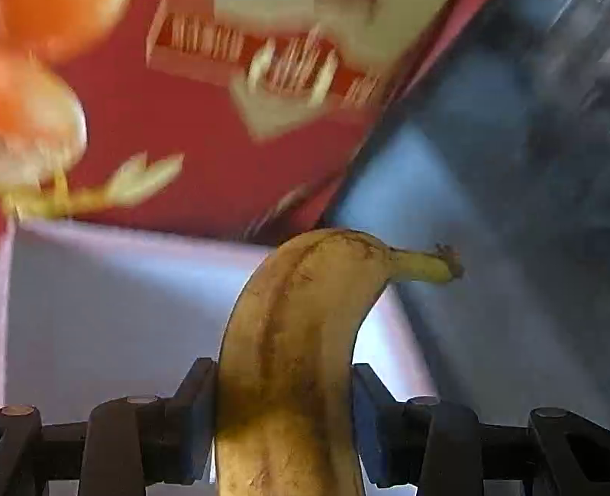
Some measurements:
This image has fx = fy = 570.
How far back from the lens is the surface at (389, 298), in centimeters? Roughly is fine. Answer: 31 centimeters.
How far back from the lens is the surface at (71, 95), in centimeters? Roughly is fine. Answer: 20 centimeters.
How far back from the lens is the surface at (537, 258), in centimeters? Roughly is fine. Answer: 29 centimeters.
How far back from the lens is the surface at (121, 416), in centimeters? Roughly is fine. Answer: 9 centimeters.
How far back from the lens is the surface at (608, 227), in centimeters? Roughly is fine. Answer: 28 centimeters.
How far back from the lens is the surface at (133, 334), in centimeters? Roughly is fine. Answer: 27 centimeters.
